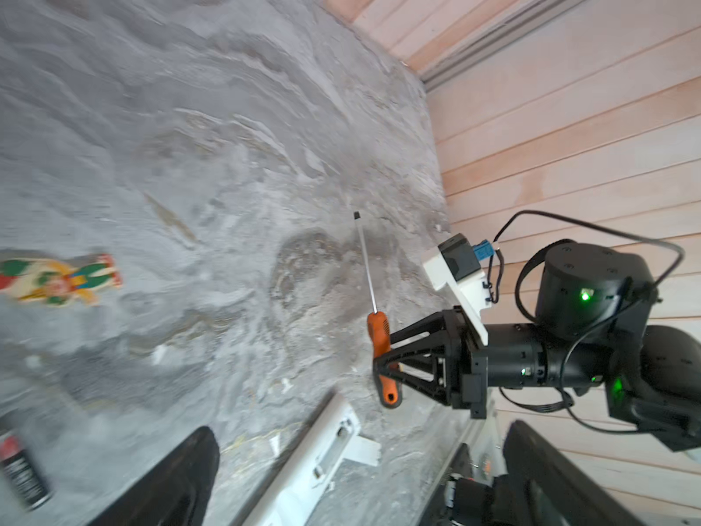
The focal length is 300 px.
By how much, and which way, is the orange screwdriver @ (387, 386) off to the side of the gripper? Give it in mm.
32 mm to the right

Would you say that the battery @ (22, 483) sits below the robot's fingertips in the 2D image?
yes

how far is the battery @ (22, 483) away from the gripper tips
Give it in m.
0.194 m

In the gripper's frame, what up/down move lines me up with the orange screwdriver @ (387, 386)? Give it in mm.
148 mm down

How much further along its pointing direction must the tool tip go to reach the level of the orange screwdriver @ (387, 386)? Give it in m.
0.161 m

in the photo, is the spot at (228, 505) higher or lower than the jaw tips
lower

